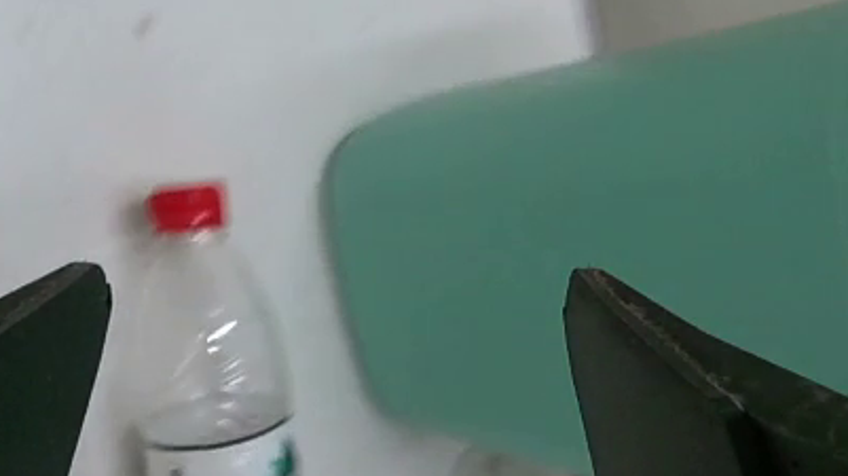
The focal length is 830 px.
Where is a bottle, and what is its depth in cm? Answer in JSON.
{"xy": [214, 419], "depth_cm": 33.3}
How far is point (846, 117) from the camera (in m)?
0.257
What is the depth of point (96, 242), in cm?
33.9
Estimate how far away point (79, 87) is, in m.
0.336
